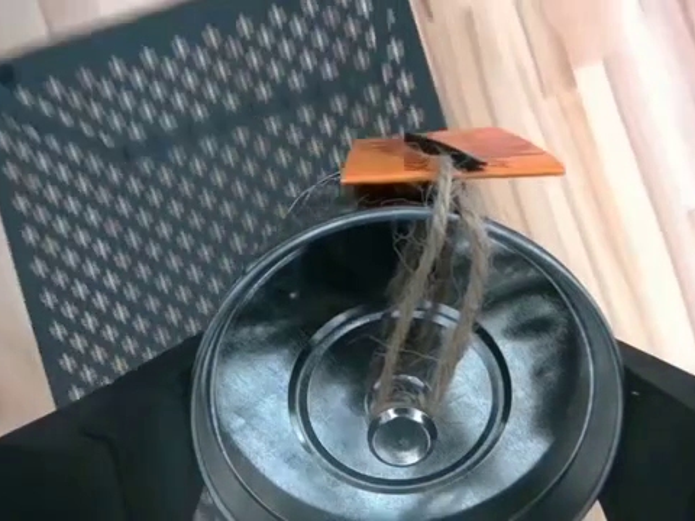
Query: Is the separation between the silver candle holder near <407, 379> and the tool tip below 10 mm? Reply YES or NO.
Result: NO
